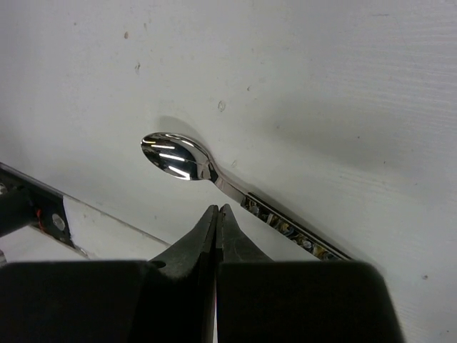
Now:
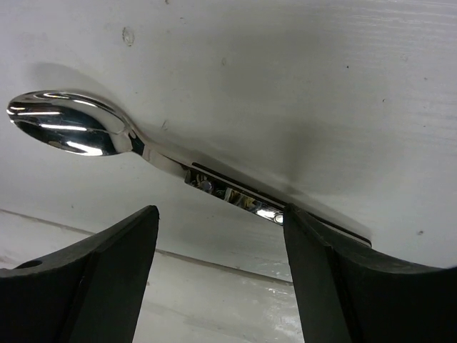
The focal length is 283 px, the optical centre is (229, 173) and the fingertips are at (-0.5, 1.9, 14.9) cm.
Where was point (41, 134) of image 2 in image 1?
[156, 159]
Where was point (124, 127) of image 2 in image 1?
[206, 160]
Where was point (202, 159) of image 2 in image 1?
[255, 191]
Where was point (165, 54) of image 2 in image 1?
[242, 118]
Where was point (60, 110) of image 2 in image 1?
[172, 145]
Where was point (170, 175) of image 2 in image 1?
[231, 199]
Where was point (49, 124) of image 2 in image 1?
[163, 154]
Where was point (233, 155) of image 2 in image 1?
[277, 191]
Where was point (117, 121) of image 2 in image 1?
[203, 156]
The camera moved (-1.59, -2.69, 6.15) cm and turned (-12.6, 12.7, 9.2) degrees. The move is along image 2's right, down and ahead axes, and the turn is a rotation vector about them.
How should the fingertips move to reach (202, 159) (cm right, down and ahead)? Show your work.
In image 1: (255, 191)
Lens distortion: small
With the camera's turn undone = (255, 191) rotated by (12.6, -12.7, -9.2) degrees = (189, 129)
Parallax in y = 129 - 159 = -30 px
Pixels from centre = 129 - 173 = -44 px
Depth = (focal length * move down - pixels from centre * move ahead) / parallax = (283 * (-2.69) - (-44) * 6.15) / (-30) = (-761.27 - (-270.6)) / (-30) = -490.67 / (-30) = 16.4 cm
Right of the camera = (x - centre x) * depth / focal length = (202 - 229) * 16.4 / 283 = -1.6 cm
Down from the camera = (y - centre y) * depth / focal length = (159 - 173) * 16.4 / 283 = -0.8 cm
From the fingertips = (right, down, depth) - fingertips = (-1.6, -0.8, 16.4) - (-0.5, 1.9, 14.9) = (-1.1, -2.7, 1.5) cm
If I closed now, would that point be between the fingertips? no
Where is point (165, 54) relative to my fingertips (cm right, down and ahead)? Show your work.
In image 1: (242, 118)
Lens distortion: small
With the camera's turn undone = (242, 118) rotated by (12.6, -12.7, -9.2) degrees = (162, 51)
Parallax in x = 162 - 165 = -3 px, too small to triangulate
Estimated depth: about 13.3 cm
Right of the camera = (x - centre x) * depth / focal length = (165 - 229) * 13.3 / 283 = -3.0 cm
Down from the camera = (y - centre y) * depth / focal length = (54 - 173) * 13.3 / 283 = -5.6 cm
From the fingertips = (right, down, depth) - fingertips = (-3.0, -5.6, 13.3) - (-0.5, 1.9, 14.9) = (-2.5, -7.5, -1.6) cm
If I closed now, would that point be between the fingertips? no
